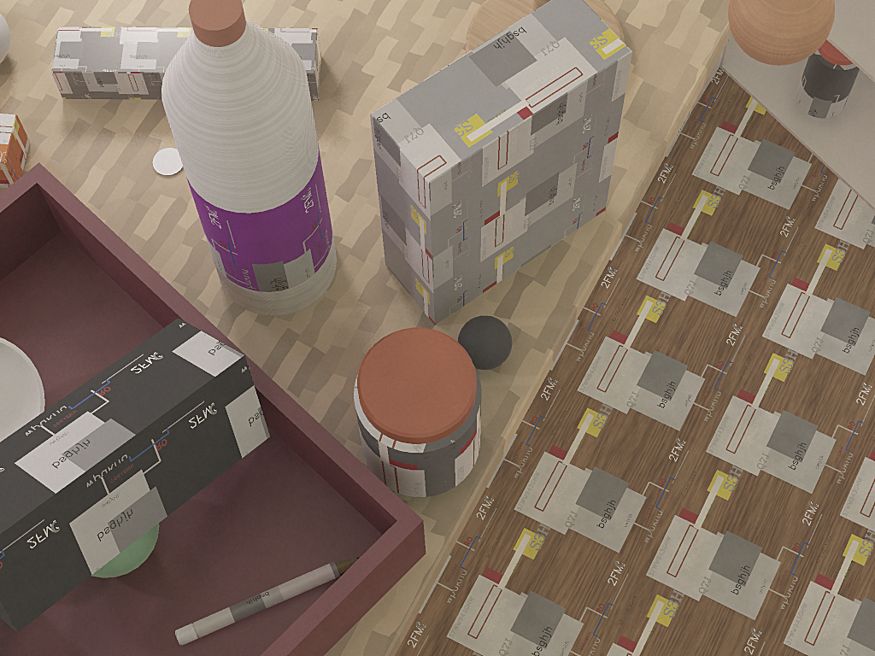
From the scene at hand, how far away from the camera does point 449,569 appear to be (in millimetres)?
2014

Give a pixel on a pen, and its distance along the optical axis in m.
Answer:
[262,601], 1.024 m

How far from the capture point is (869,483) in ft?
6.739

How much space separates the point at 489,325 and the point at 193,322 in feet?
0.667

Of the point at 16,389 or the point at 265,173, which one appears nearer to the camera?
the point at 265,173

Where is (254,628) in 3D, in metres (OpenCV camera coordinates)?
(-0.122, 0.199, 1.027)

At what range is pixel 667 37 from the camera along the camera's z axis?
4.005 ft

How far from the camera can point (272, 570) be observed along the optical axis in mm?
1043

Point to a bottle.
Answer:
(251,159)

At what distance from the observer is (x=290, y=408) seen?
1.014 metres

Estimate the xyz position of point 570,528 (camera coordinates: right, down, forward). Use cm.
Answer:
(17.5, 26.3, 203.5)

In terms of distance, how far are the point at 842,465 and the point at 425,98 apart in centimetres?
127.8

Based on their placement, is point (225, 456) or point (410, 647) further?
point (410, 647)

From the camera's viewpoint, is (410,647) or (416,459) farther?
(410,647)

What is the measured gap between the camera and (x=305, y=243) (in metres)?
1.049

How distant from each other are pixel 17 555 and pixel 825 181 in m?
1.609

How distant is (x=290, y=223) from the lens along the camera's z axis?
101.2 cm

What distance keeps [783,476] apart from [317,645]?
3.930 ft

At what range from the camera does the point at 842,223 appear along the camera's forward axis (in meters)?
2.216
